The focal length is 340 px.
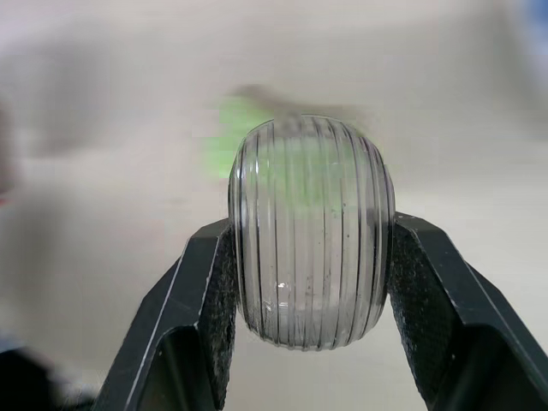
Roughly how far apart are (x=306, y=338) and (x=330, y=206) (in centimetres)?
3.6

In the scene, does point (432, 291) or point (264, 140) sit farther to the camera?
point (264, 140)

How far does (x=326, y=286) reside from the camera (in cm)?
8.4

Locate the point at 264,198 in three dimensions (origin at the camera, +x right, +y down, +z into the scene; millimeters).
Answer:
(-3, -2, 85)

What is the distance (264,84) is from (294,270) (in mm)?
154

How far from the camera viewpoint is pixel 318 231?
0.271ft

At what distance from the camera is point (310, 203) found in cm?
8.3

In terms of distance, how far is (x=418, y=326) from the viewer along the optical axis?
0.237 ft

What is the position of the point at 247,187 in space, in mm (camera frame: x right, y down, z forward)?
(-7, -5, 87)

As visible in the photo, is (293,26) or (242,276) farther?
(293,26)

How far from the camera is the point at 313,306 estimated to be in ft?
0.28

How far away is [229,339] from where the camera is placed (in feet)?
0.27

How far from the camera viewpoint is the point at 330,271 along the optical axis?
0.08 m

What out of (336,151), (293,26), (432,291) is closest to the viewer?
(432,291)

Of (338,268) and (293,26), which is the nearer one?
(338,268)

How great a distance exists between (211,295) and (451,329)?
0.05 meters

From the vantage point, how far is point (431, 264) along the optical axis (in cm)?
6.7

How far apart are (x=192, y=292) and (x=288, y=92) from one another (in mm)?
160

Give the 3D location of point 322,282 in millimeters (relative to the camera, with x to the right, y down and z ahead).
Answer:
(12, 19, 84)

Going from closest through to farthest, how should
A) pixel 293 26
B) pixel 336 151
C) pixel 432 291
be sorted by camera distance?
pixel 432 291
pixel 336 151
pixel 293 26

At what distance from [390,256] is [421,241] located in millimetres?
16

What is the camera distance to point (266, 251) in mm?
85

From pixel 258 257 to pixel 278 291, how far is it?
10 mm
